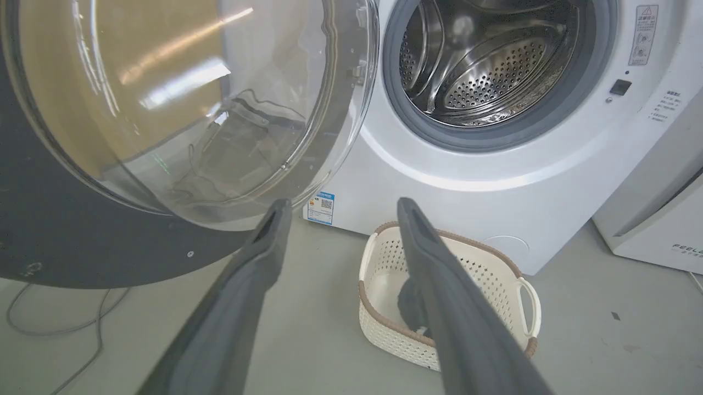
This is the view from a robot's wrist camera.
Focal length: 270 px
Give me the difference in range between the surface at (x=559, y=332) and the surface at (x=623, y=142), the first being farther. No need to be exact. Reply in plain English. Roughly 16 cm.
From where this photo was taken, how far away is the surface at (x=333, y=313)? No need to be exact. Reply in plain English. The depth is 56 cm.
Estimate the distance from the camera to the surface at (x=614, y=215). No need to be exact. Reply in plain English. That's 78 cm.
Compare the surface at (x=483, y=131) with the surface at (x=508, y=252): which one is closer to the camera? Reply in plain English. The surface at (x=483, y=131) is nearer the lens.
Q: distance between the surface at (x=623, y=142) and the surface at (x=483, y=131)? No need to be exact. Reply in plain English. About 22 cm.
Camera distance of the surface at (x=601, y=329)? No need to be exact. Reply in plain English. 59 cm, roughly.
